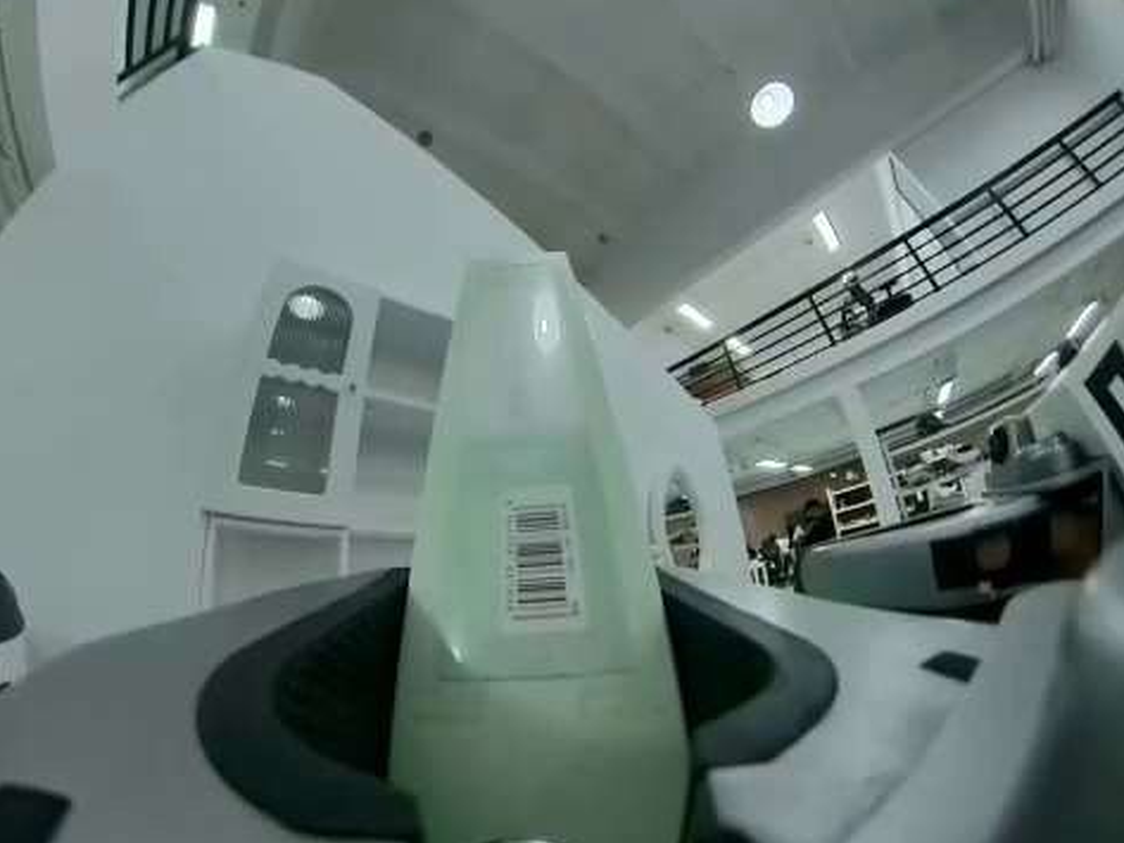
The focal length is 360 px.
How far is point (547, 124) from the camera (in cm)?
372.1
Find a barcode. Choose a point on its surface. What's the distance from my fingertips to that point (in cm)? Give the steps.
Where the fingertips would meet: pixel (550, 558), depth ~ 11.0 cm
Barcode: pixel (540, 563), depth ~ 9.2 cm
Forward = object depth - fingertip depth = 9.2 - 11.0 = -1.8 cm
Right of the fingertips ~ -0.4 cm
Down from the fingertips ~ -0.7 cm
Distance = sqrt(forward**2 + right**2 + down**2) = sqrt((-1.8)**2 + (-0.4)**2 + (-0.7)**2) = 2.0 cm
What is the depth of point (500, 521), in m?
0.101
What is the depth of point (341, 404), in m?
0.771
